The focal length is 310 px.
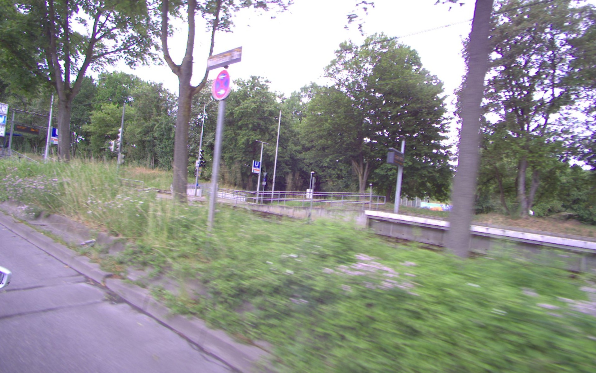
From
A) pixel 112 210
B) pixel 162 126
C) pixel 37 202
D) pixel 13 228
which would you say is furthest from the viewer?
pixel 162 126

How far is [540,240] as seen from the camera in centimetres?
1164

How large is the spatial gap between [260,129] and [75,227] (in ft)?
86.0

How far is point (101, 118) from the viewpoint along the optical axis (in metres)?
42.6

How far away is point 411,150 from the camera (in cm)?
2315

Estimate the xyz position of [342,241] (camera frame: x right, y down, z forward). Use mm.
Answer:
(534, 556, 3762)

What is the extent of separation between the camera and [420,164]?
2040 cm

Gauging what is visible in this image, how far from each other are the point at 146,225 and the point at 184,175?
2596 millimetres

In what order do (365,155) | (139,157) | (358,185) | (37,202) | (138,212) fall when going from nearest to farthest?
(138,212) → (37,202) → (365,155) → (358,185) → (139,157)

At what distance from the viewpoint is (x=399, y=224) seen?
50.9 feet

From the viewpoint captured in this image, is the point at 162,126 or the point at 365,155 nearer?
the point at 365,155

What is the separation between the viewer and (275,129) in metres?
29.8

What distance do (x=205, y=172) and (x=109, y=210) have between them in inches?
1137

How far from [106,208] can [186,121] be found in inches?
122

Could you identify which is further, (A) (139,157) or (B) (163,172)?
(A) (139,157)

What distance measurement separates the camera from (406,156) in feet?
66.1

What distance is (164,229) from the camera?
5.00 metres

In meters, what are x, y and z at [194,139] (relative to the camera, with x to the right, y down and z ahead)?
(-11.79, -5.99, 34.37)

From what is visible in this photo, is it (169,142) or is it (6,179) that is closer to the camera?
(6,179)

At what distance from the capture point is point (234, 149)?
31252 millimetres

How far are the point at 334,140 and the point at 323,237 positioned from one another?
57.4ft

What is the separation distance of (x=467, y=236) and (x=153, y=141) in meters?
36.5

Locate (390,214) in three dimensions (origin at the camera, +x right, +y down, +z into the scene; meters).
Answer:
(4.48, 0.95, 15.14)
